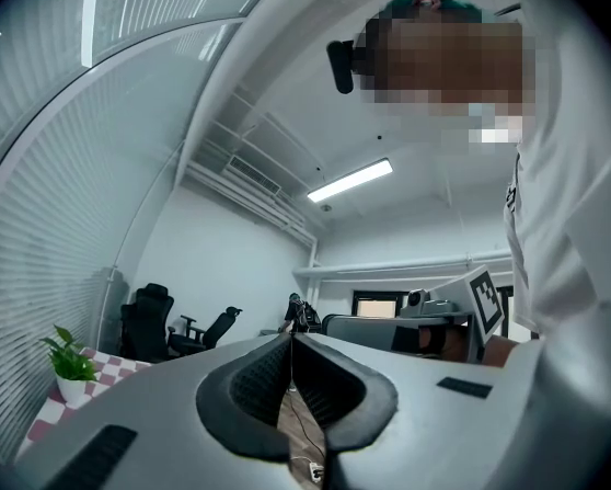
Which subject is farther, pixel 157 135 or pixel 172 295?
pixel 172 295

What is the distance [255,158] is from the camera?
261.5cm

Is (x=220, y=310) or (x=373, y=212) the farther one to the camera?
(x=373, y=212)

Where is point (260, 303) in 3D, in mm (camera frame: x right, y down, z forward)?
(-875, 1134, 2996)

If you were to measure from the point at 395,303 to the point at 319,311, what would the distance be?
1.603 meters

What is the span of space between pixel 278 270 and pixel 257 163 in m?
2.156

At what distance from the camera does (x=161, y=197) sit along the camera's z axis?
4.837 feet

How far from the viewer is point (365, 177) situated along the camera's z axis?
1930 mm

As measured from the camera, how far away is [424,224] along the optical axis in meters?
2.586

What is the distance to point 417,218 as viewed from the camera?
2.700 m

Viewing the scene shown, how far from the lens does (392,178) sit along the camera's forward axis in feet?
8.301

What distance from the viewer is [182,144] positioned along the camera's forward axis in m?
1.181

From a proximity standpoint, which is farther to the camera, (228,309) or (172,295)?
(228,309)

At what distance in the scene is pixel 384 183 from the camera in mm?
2674

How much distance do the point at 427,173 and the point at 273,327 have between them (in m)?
3.975

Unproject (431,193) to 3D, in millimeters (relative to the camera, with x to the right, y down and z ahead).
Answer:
(2274, -933, 2537)

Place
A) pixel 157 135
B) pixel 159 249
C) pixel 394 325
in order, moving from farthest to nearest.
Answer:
pixel 159 249 → pixel 157 135 → pixel 394 325

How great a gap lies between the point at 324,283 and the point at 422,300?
367.7 cm

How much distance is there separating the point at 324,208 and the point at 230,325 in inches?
94.92

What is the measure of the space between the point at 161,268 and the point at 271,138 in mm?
2546

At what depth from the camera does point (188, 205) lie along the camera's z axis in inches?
89.33

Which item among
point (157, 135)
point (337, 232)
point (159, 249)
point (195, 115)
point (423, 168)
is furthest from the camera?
point (337, 232)

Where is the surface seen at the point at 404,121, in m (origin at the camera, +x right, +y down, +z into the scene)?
(1.281, -1.573, 1.669)
